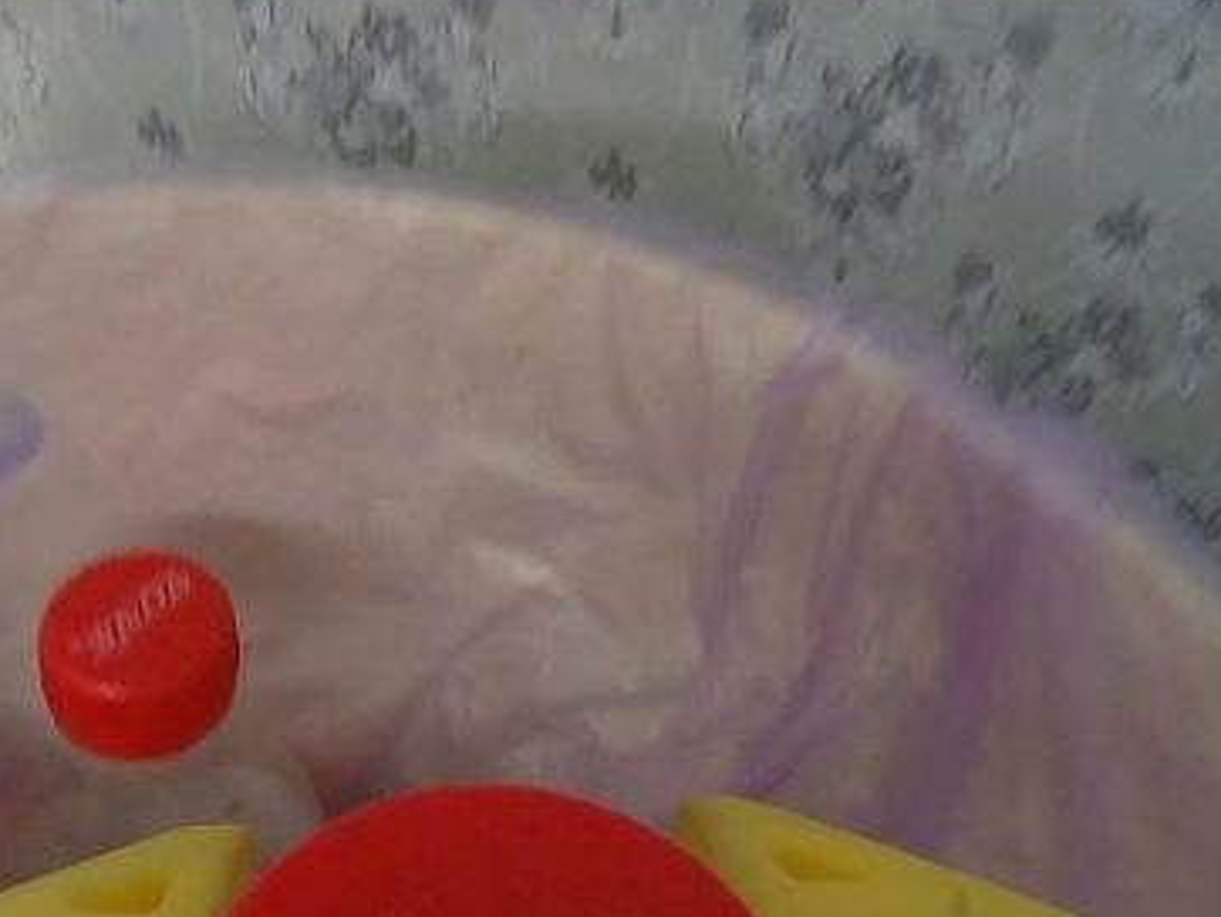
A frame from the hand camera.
Is the claim 'the pale liner is not on the left side of the photo' correct?
(A) yes
(B) no
(A)

Going to the pale liner after the red cap near (139, 659), would the gripper head right or left?
(A) right
(B) left
(A)

Which direction, right or left, would a camera pan that heads toward the red cap near (139, 659)?
(A) right
(B) left
(B)

